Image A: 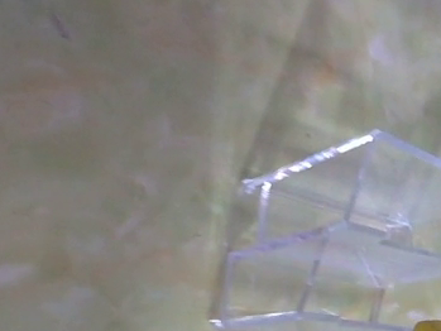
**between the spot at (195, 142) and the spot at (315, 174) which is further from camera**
The spot at (315, 174) is the farther one.

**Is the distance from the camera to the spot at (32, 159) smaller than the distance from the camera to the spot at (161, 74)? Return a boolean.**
true

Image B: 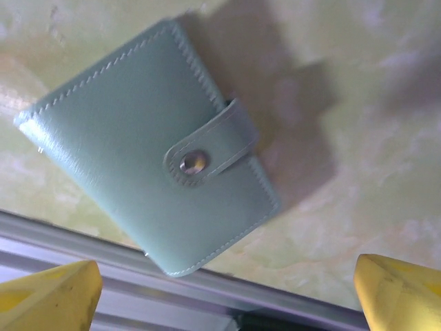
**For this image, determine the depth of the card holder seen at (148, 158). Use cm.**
About 11.2 cm.

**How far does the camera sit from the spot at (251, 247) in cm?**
Roughly 17.0 cm from the viewpoint.

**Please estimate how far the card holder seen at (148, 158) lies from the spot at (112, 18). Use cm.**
Best guess: 6.0 cm.

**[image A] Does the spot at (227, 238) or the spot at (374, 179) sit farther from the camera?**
The spot at (374, 179), it's more distant.

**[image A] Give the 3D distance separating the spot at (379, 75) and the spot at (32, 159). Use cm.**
Roughly 18.8 cm in a straight line.

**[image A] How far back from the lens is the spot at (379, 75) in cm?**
The camera is 27.0 cm from the spot at (379, 75).

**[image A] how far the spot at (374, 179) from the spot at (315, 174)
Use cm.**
The distance is about 4.4 cm.

